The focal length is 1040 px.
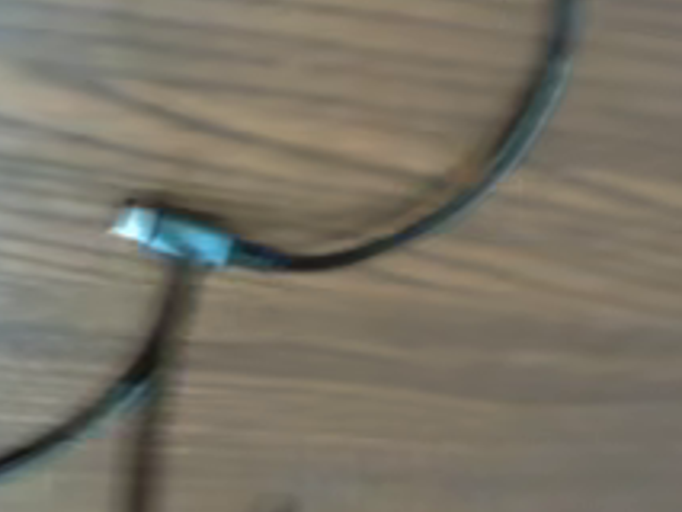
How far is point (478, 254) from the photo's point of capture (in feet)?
1.049

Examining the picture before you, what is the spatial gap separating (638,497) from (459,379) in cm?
14.3

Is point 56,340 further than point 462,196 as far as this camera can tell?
No

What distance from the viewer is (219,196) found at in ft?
0.856

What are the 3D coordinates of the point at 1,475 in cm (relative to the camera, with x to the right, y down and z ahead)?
(-9.7, 6.3, 28.8)

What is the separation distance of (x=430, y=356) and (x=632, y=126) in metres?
0.090

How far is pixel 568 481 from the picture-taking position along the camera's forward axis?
0.427m

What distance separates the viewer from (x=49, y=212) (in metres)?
0.239

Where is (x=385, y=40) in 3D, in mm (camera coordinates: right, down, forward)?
(10, -52, 255)

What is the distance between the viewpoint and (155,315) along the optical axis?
0.907ft

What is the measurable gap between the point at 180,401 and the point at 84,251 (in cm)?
6.8

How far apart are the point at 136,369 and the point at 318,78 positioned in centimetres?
9.6

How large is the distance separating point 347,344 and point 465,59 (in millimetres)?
94

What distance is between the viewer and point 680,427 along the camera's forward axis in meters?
0.437

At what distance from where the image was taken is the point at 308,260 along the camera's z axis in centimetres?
28.9

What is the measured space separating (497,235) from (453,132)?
0.147ft

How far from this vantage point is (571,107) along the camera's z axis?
0.977 ft

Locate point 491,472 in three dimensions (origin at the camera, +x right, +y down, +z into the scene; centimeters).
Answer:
(5.0, 7.7, 39.9)

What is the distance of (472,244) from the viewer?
31.5 centimetres
